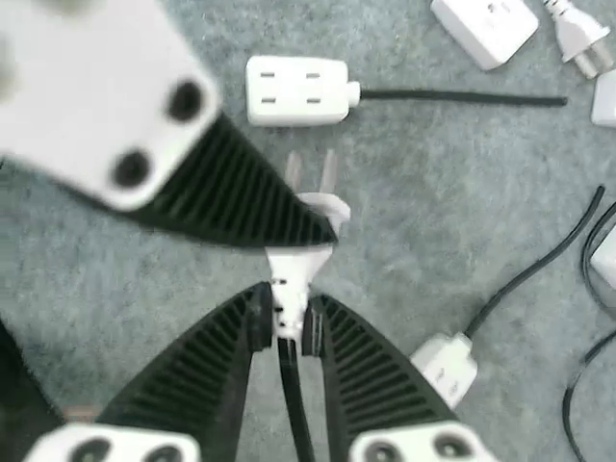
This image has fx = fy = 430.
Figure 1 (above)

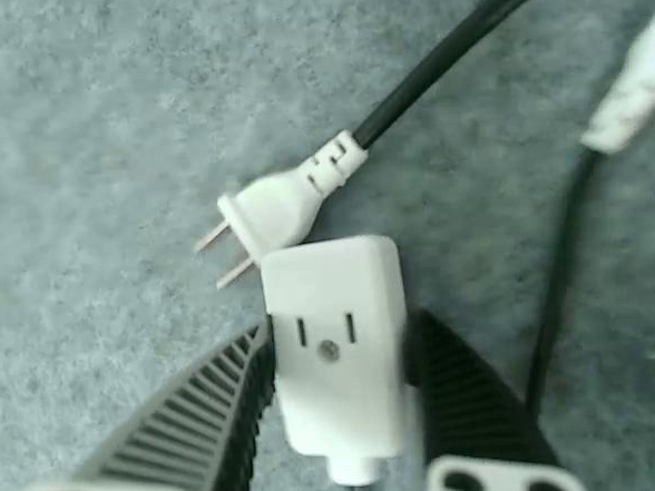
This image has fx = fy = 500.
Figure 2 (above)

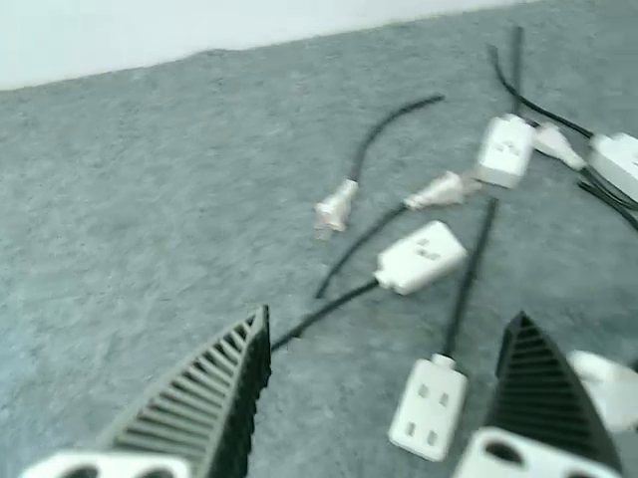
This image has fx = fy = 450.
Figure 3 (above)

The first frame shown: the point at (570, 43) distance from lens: 24.3 cm
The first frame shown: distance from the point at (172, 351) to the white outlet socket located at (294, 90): 14.6 cm
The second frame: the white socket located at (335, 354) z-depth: 11.3 cm
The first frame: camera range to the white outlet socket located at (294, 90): 20.8 cm
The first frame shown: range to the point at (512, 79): 24.8 cm
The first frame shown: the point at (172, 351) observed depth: 9.9 cm
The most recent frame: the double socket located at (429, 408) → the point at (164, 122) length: 32.6 cm
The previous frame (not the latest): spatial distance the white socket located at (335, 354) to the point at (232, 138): 6.9 cm
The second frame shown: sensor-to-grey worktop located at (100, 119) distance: 16.2 cm
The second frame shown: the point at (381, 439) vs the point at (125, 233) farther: the point at (125, 233)
